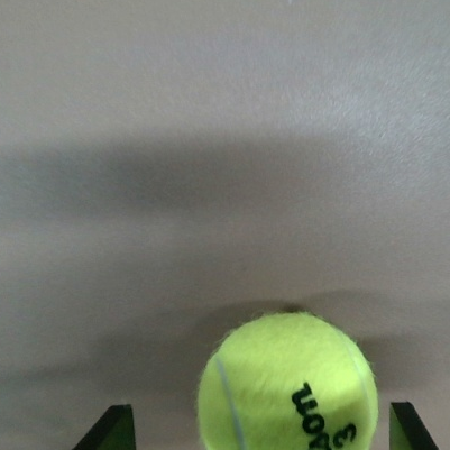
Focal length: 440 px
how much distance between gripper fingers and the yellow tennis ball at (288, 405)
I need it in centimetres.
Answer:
3.0 centimetres away.
